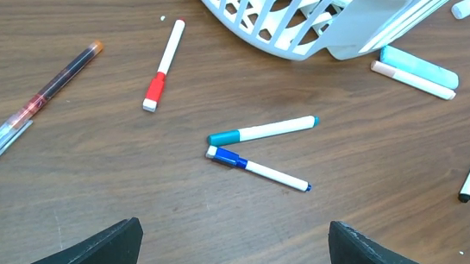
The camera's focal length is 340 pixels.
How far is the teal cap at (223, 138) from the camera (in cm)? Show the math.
Real span ≈ 3.1 cm
Opposite edges: (208, 141), (239, 136)
Span in pixels = √((239 − 208)² + (141 − 136)²) = 31 px
Distance = focal length × real span ÷ span in pixels = 340 × 3.1 ÷ 31 = 34.0 cm
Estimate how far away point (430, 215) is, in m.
0.39
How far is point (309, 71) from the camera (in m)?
0.39
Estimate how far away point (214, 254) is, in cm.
30.8
